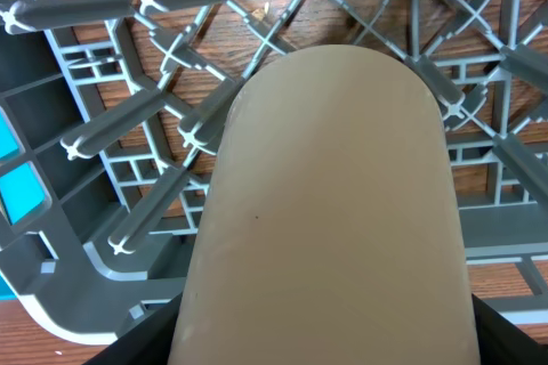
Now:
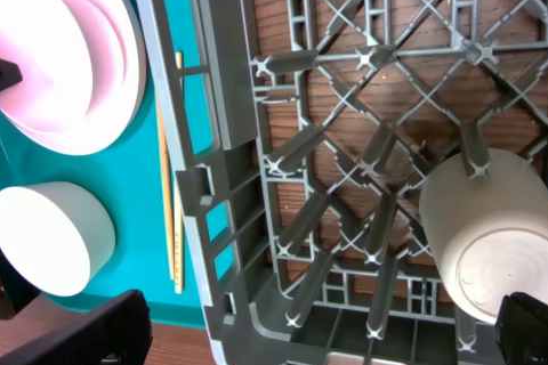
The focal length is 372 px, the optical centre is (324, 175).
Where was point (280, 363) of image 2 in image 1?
[132, 305]
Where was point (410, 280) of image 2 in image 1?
hidden
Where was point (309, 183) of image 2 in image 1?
[133, 78]
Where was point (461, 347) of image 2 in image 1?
hidden
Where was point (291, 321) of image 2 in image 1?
[117, 247]
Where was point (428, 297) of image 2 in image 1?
hidden
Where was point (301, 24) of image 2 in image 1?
out of view
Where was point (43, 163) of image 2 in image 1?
out of view
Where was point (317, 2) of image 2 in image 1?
out of view
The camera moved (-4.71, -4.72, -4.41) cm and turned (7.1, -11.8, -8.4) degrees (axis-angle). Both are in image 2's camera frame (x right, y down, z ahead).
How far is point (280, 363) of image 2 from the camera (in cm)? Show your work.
In image 1: (132, 305)
Lens distortion: small
Without the rotation = (132, 305) rotated by (-7.1, 11.8, 8.4) degrees = (195, 322)
Parallax in x = 195 - 280 = -85 px
Pixels from centre = 195 - 324 = -129 px
Depth = (focal length · move right - pixels from centre · move ahead) / parallax = (372 · (-4.71) - (-129) · (-4.41)) / (-85) = (-1752.12 - 568.89) / (-85) = -2321.01 / (-85) = 27.3 cm
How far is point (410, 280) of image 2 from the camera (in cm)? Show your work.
In image 1: hidden, so can't triangulate
Depth by eye ≈ 29.0 cm
